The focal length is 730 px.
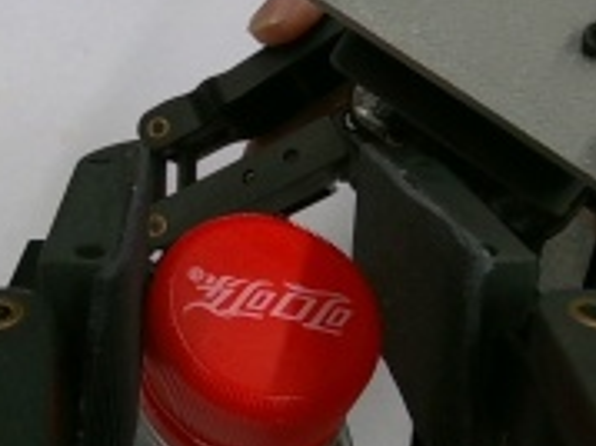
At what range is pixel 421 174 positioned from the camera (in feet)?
0.335

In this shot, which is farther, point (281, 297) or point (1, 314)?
point (281, 297)

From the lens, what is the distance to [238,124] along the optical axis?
0.550 ft

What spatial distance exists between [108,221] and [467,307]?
43 millimetres

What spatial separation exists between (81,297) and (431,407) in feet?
0.147

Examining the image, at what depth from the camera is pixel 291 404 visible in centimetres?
8.9

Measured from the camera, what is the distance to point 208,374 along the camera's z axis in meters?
0.088

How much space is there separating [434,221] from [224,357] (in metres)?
0.031

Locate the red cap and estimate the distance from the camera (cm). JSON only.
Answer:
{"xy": [261, 337], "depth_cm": 9.2}

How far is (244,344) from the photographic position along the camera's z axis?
91 mm

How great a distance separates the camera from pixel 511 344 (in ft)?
0.278

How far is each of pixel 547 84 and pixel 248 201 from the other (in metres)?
0.074

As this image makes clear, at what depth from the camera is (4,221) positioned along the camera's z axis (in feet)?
0.980

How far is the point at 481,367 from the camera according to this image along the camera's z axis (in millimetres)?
86

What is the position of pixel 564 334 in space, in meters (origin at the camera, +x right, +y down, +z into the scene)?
(0.026, 0.011, 0.076)

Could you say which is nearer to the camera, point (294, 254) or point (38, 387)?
point (38, 387)

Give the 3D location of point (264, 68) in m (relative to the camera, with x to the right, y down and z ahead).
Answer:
(-0.008, -0.035, 0.163)

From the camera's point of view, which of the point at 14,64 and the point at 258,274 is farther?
the point at 14,64
